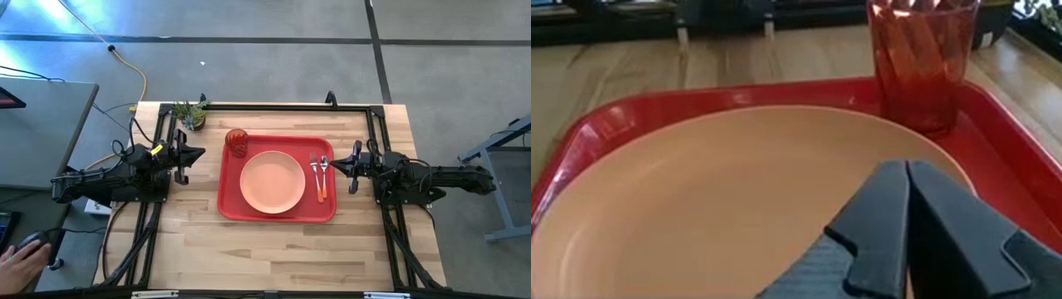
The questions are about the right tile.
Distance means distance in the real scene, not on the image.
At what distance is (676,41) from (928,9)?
0.342 metres

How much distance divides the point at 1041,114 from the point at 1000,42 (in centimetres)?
18.7

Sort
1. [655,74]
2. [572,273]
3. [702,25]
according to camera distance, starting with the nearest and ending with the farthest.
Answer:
[572,273]
[655,74]
[702,25]

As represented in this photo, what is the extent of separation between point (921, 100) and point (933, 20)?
0.233 ft

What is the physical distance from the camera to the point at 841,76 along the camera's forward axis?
601 millimetres

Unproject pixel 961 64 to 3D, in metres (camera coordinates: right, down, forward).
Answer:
(0.140, -0.072, 0.468)

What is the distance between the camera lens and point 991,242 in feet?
0.235

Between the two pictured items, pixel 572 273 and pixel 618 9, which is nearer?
pixel 572 273

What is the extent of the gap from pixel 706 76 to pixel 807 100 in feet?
0.442

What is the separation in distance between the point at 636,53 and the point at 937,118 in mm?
370

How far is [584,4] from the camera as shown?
2.324 ft

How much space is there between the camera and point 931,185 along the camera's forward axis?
9.0cm

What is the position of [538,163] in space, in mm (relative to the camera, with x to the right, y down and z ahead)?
(-199, 9, 467)

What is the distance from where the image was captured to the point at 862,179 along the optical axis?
0.422 m

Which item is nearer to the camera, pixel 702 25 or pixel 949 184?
pixel 949 184

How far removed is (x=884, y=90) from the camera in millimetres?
492

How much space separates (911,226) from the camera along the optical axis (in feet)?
0.280

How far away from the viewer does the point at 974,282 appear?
0.214 ft

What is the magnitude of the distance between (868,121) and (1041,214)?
141 millimetres

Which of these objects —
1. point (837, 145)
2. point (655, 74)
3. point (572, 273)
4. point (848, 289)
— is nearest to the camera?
point (848, 289)

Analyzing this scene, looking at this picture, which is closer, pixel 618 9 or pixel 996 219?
pixel 996 219

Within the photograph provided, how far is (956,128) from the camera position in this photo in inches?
19.21

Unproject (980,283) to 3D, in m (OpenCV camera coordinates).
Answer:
(0.020, 0.015, 0.063)
